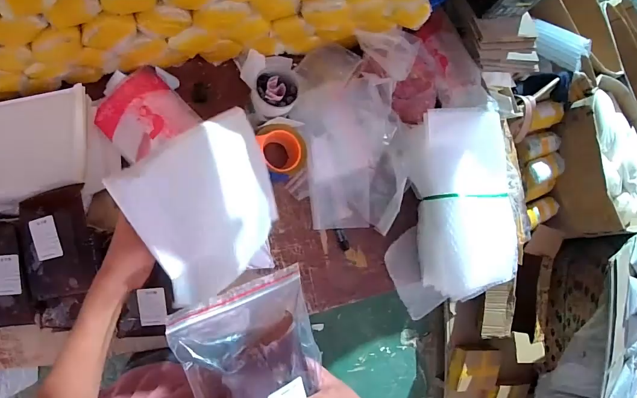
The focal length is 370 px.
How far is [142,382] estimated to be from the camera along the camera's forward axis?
461 mm

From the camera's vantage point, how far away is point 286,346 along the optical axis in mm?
360

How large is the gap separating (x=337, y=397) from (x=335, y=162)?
46.9 cm

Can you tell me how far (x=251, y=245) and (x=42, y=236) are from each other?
33.4cm

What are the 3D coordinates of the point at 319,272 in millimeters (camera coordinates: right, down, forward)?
(4, 148, 747)

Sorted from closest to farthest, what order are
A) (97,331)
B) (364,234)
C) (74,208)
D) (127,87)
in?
1. (97,331)
2. (74,208)
3. (127,87)
4. (364,234)

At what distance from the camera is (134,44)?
0.55 metres

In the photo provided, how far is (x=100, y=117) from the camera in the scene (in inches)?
24.03

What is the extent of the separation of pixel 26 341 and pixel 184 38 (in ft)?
2.23

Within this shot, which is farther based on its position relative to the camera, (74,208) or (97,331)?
(74,208)

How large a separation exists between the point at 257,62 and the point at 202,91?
12.9 centimetres

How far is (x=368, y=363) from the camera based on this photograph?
1.51 metres

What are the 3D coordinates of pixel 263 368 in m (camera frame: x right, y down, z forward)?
(-0.045, 0.161, 0.326)

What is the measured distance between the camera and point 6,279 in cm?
43.6

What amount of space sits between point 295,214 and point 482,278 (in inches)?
17.14

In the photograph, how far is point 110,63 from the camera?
574 millimetres

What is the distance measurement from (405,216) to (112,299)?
0.63 metres

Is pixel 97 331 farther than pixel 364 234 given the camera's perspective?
No

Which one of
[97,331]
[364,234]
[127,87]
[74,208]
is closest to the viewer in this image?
[97,331]

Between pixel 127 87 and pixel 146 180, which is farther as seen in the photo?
pixel 127 87

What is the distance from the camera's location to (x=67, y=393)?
28.0 cm

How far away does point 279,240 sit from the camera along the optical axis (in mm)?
728

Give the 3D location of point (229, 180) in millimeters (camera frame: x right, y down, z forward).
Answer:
(-115, -25, 473)
